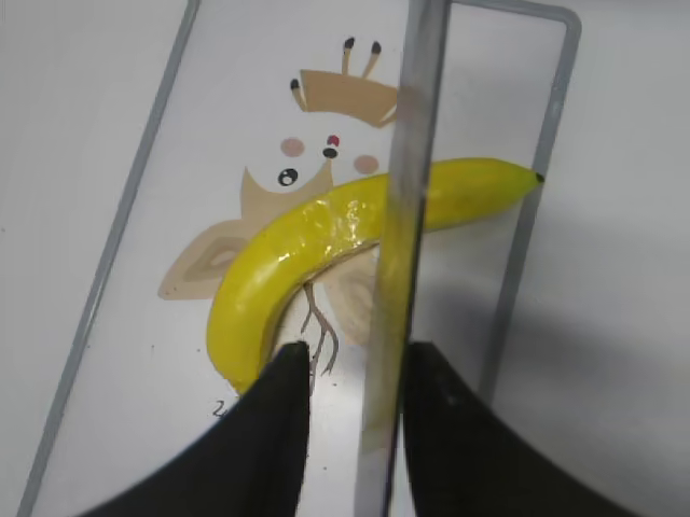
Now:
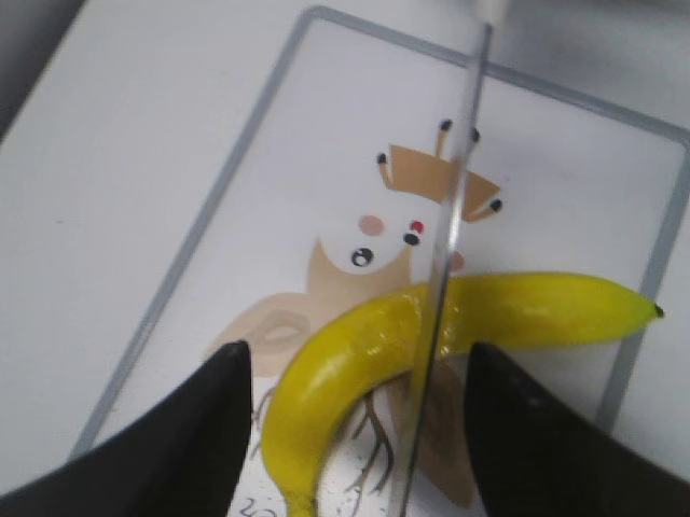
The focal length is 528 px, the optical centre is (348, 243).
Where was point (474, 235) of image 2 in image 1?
[386, 139]
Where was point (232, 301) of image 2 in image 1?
[177, 235]
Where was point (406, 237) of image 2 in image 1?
[326, 152]
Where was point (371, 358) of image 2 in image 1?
[300, 259]
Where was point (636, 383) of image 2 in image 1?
[539, 248]
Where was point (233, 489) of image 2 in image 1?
on the gripper
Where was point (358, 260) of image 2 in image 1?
[284, 180]
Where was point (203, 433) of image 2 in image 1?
on the gripper
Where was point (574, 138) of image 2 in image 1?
[464, 36]
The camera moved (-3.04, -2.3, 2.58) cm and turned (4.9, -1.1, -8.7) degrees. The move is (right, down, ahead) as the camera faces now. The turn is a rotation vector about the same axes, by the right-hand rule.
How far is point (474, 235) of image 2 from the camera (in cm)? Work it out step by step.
In image 1: (386, 139)
Lens distortion: small
Without the rotation = (386, 139) rotated by (-4.9, 1.1, 8.7) degrees = (407, 193)
Disparity in x = 407 - 474 = -67 px
Pixels from centre = 407 - 348 = 59 px
Depth = (focal length · move right - pixels from centre · move ahead) / disparity = (528 · (-3.04) - 59 · 2.58) / (-67) = (-1605.12 - 152.22) / (-67) = -1757.34 / (-67) = 26.2 cm
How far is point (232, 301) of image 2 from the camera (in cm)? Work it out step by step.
In image 1: (177, 235)
Lens distortion: small
Without the rotation = (177, 235) rotated by (-4.9, 1.1, 8.7) degrees = (188, 255)
Disparity in y = 255 - 301 = -46 px
Pixels from centre = 255 - 243 = 12 px
Depth = (focal length · move down - pixels from centre · move ahead) / disparity = (528 · (-2.3) - 12 · 2.58) / (-46) = (-1214.4 - 30.96) / (-46) = -1245.36 / (-46) = 27.1 cm
